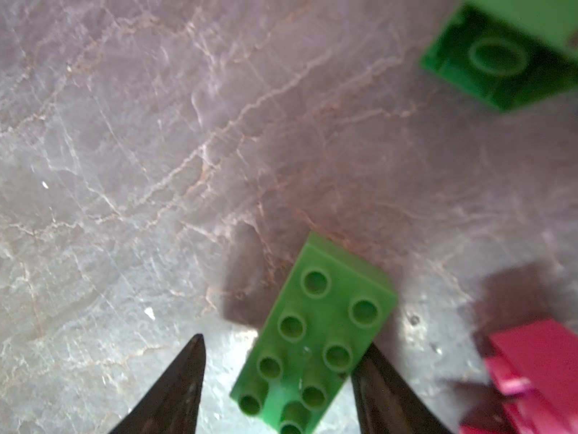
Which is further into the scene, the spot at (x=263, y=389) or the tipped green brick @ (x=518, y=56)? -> the spot at (x=263, y=389)
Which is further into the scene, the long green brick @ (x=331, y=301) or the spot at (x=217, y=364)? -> the spot at (x=217, y=364)
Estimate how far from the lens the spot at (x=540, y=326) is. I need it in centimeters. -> about 8.6 cm
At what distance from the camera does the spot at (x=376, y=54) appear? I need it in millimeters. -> about 83 mm
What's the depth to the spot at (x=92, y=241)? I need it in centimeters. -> about 11.4 cm
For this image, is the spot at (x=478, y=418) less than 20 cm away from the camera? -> yes
